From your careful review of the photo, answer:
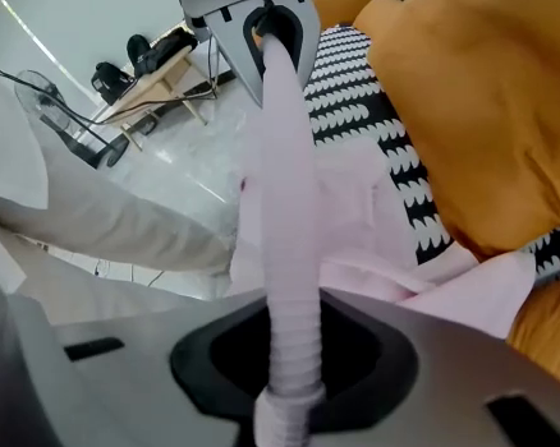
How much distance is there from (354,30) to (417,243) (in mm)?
789

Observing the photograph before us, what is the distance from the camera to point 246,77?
13.5 cm

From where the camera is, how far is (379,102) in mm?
321

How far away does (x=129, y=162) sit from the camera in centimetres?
160.3

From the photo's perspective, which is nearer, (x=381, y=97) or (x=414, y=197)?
(x=414, y=197)

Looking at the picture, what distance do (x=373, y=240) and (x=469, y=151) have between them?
17.1cm

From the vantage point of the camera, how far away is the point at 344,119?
33.9cm

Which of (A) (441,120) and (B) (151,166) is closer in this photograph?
(A) (441,120)

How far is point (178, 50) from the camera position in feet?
3.382

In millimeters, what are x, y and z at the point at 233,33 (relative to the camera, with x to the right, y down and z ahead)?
(-43, -153, 112)

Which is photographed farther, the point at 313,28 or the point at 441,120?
the point at 441,120

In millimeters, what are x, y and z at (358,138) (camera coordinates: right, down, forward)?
(131, -141, 284)

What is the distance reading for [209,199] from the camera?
98.9cm

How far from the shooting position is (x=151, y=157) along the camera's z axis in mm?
1436

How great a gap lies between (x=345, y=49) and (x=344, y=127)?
0.369m

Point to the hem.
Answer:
(292, 358)

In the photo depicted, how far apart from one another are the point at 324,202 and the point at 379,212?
3.26 inches

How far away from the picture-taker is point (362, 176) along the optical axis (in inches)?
10.31
